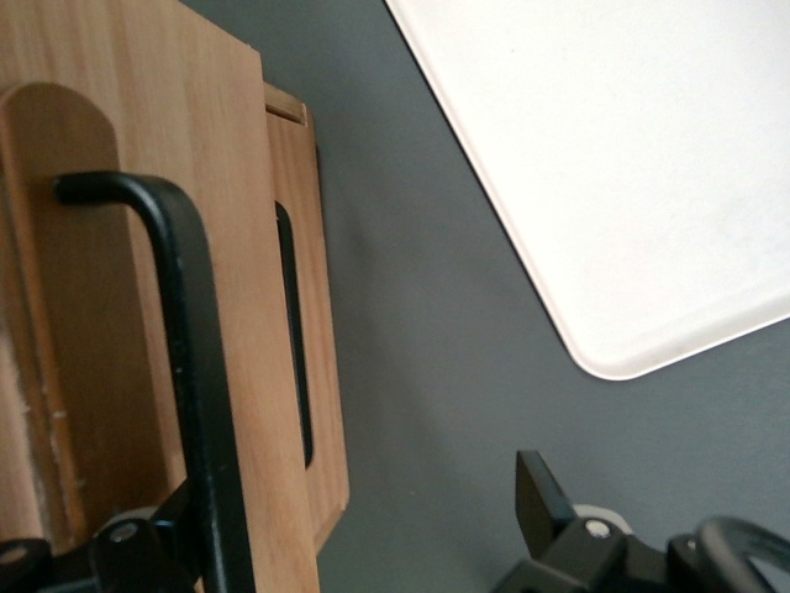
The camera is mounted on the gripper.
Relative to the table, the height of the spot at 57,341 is 284mm.
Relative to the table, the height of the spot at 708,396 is 0mm.
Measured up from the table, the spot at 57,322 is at 283mm.
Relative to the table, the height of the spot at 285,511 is 210mm.
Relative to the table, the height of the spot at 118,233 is 259mm.
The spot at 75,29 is 262mm above the table.
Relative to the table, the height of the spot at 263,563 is 231mm.
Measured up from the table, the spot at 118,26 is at 248mm.
